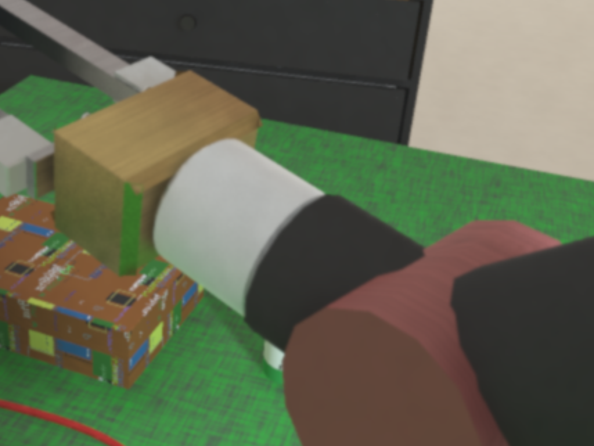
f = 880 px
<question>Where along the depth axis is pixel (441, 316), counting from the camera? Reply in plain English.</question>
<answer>Pixel (441, 316) lies at roughly 10.7 in from the camera.</answer>
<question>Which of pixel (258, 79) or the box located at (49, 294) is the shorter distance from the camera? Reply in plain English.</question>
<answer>In the depth comparison of pixel (258, 79) and the box located at (49, 294), the closer one is the box located at (49, 294).</answer>
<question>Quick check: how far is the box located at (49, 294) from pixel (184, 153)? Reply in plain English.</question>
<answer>The distance separating the box located at (49, 294) and pixel (184, 153) is roughly 17.3 in.</answer>
